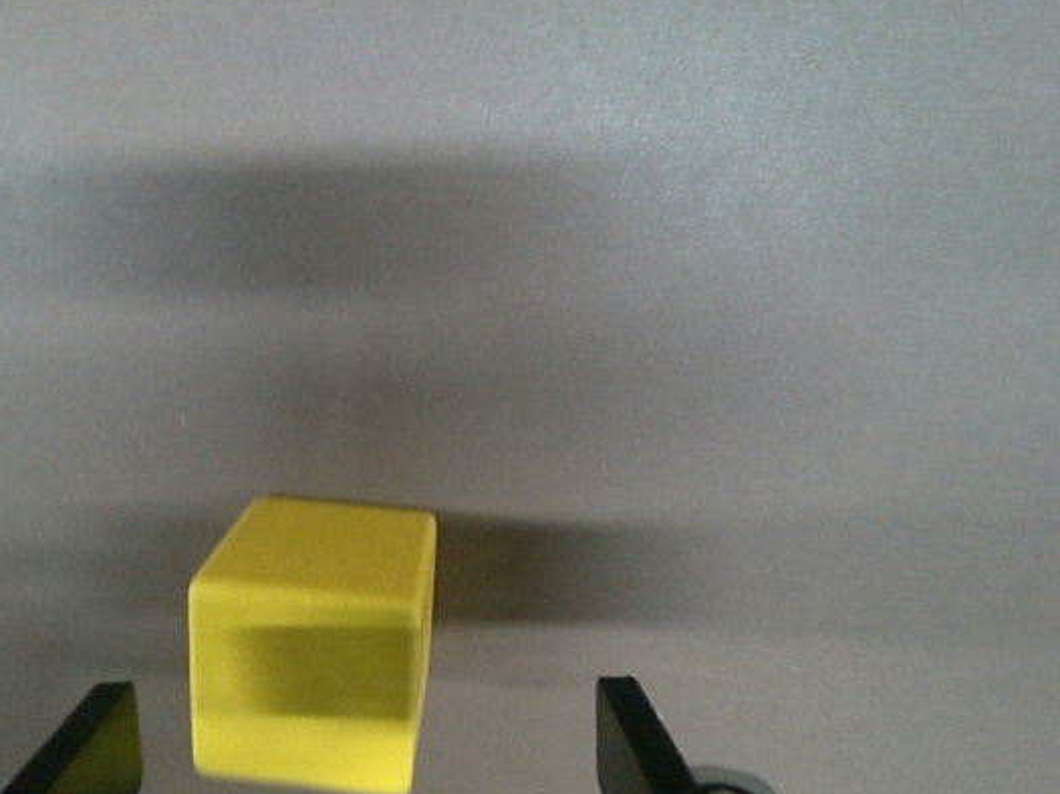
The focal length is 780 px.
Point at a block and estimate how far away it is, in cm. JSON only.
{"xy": [315, 668], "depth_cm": 17.6}
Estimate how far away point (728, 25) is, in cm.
17.1
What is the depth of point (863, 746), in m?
0.214
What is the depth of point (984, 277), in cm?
17.9
